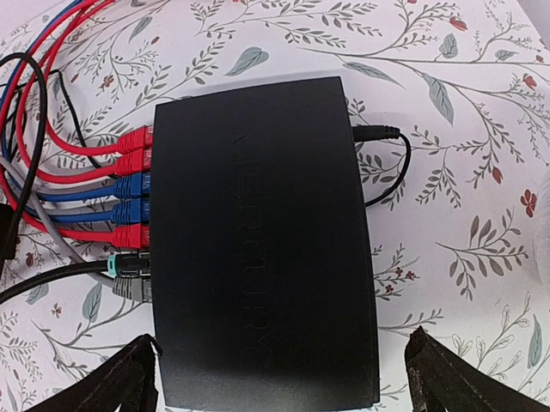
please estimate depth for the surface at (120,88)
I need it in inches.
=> Somewhere near 7.5 inches.
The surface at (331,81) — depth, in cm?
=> Looks like 13.6 centimeters.
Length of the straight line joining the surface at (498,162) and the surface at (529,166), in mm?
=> That's roughly 29 millimeters.
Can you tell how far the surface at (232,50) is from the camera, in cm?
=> About 18.4 centimeters from the camera.
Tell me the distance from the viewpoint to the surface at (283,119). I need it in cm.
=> 13.4 centimeters, roughly.
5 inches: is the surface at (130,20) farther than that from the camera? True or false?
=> true
